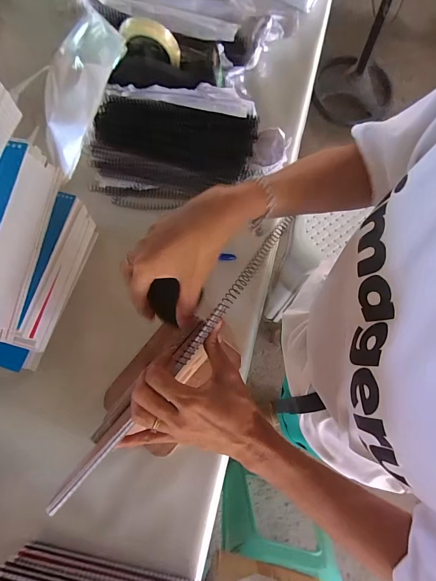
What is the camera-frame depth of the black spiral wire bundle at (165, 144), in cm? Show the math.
Opposite edges: (94, 132), (251, 155)
Real size across the view ≈ 28.8 cm
Apparent size = √((251 − 94)² + (155 − 132)²) = 159 px
Focal length ≈ 320 px
Depth = focal length × real size ÷ apparent size = 320 × 28.8 ÷ 159 = 58.0 cm
